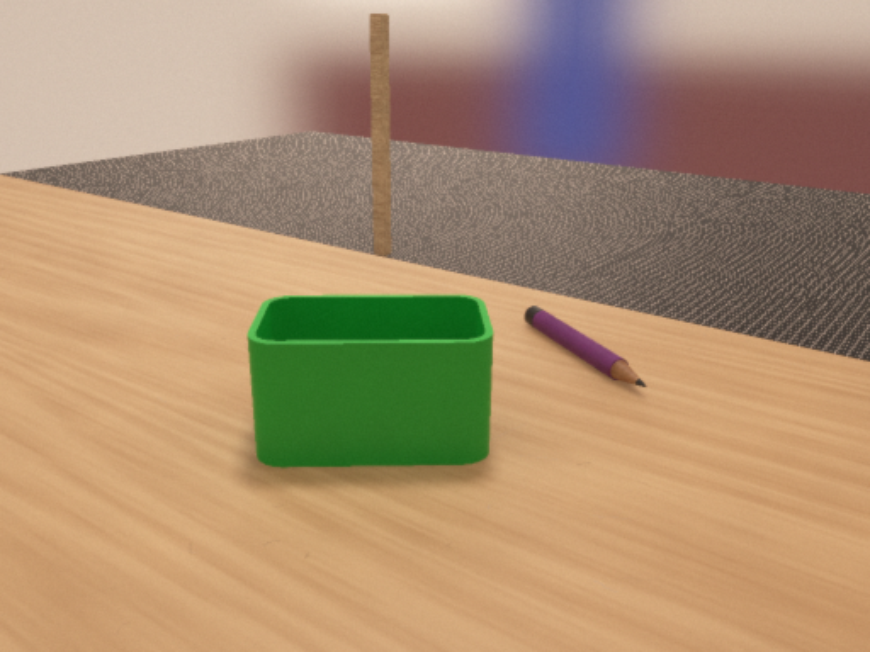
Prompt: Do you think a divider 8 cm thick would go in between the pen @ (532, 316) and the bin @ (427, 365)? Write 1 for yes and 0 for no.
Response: 0

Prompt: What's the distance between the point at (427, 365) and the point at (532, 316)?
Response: 14 cm.

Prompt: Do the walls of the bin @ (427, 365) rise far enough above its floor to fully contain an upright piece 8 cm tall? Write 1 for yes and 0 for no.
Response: 0

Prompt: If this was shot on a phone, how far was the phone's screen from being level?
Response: 70 deg.

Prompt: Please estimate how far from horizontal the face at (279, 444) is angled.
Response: 90 deg.

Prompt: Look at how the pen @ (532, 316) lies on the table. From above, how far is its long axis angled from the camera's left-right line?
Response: 67 deg.

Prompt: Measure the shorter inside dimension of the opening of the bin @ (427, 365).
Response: 4 cm.

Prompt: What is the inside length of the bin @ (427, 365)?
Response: 7 cm.

